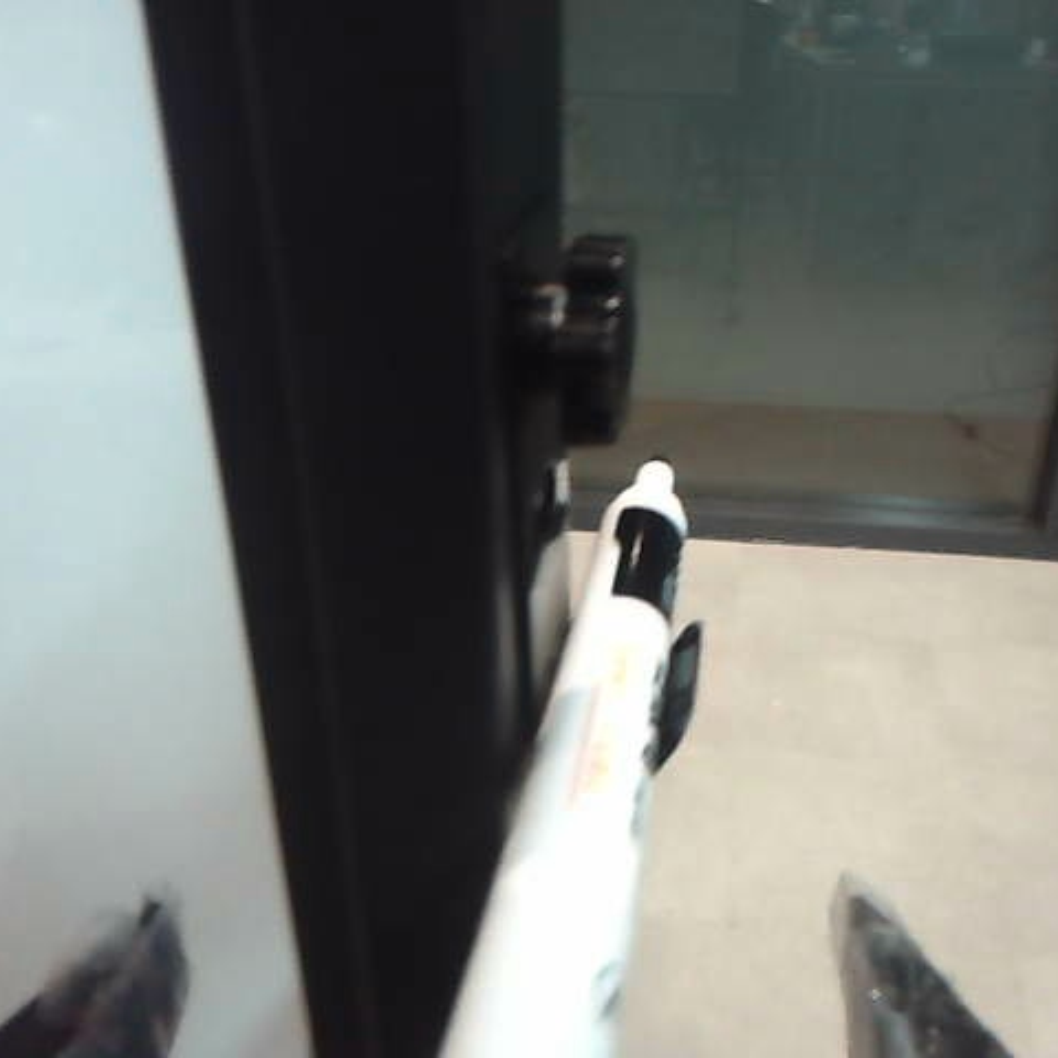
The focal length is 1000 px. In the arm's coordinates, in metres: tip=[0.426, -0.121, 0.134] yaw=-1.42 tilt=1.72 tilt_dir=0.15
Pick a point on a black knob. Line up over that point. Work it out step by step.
Black knob: at (583, 331)
Spot straight below the gripper: (509, 916)
Offset right in the picture ≈ 0.006 m
Offset up in the picture ≈ 0.019 m
Picture right, in the arm's axes = (cos(yaw), sin(yaw)) = (cos(-1.42), sin(-1.42)) = (0.150, -0.989)
Picture up, in the arm's axes = (-sin(yaw), cos(yaw)) = (0.989, 0.150)
Move = offset right * picture right + offset up * picture up = 0.006 * (0.150, -0.989) + 0.019 * (0.989, 0.150) = (0.020, -0.003) m
Goal = tip + move = (0.426, -0.121) + (0.020, -0.003) = (0.446, -0.124) m
Length of the move = sqrt(0.020^2 + (-0.003)^2) = 0.02022 m
Lined up before moving (within 0.02 m)? 0.02022 >= 0.02, so no
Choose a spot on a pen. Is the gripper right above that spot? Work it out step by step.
Pen: at (587, 821)
Spot straight below the gripper: (509, 916)
Offset right in the picture ≈ 0.007 m
Offset up in the picture ≈ 0.008 m
Picture right, in the arm's axes = (cos(yaw), sin(yaw)) = (cos(-1.42), sin(-1.42)) = (0.150, -0.989)
Picture up, in the arm's axes = (-sin(yaw), cos(yaw)) = (0.989, 0.150)
Move = offset right * picture right + offset up * picture up = 0.007 * (0.150, -0.989) + 0.008 * (0.989, 0.150) = (0.009, -0.006) m
Goal = tip + move = (0.426, -0.121) + (0.009, -0.006) = (0.435, -0.127) m
Length of the move = sqrt(0.009^2 + (-0.006)^2) = 0.011 m
Lined up (within 0.02 m)? 0.011 < 0.02, so yes
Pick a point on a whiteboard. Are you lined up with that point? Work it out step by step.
Whiteboard: at (40, 441)
Spot straight below the gripper: (509, 916)
Offset right in the picture ≈ -0.056 m
Offset up in the picture ≈ 0.035 m
Picture right, in the arm's axes = (cos(yaw), sin(yaw)) = (cos(-1.42), sin(-1.42)) = (0.150, -0.989)
Picture up, in the arm's axes = (-sin(yaw), cos(yaw)) = (0.989, 0.150)
Move = offset right * picture right + offset up * picture up = -0.056 * (0.150, -0.989) + 0.035 * (0.989, 0.150) = (0.026, 0.061) m
Goal = tip + move = (0.426, -0.121) + (0.026, 0.061) = (0.452, -0.060) m
Length of the move = sqrt(0.026^2 + 0.061^2) = 0.066 m
Lined up (within 0.02 m)? 0.066 >= 0.02, so no
